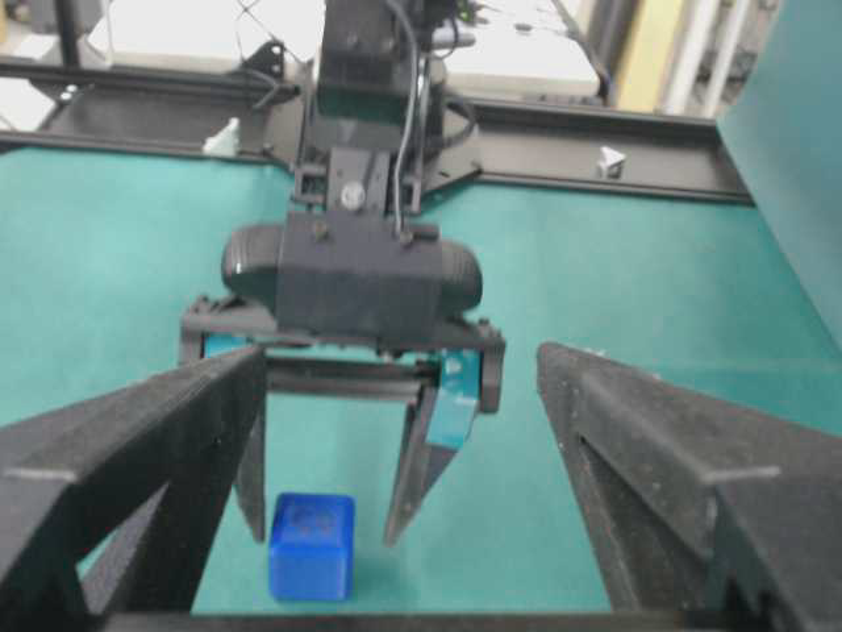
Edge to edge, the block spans 3.7 cm.
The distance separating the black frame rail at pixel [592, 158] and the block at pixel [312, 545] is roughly 55.2 cm.
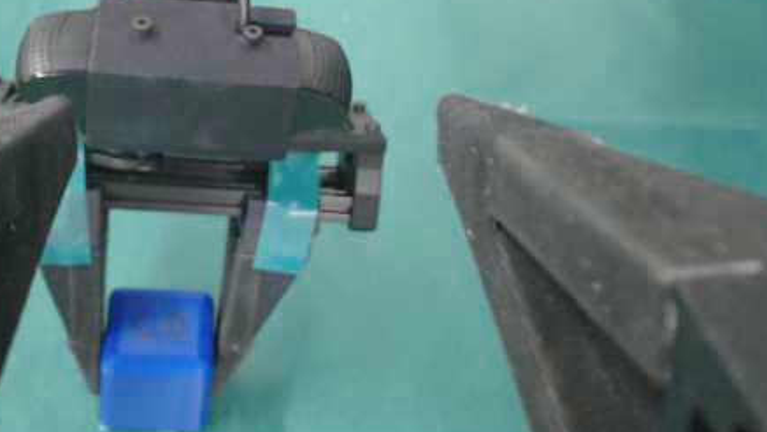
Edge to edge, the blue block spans 3.9 cm.
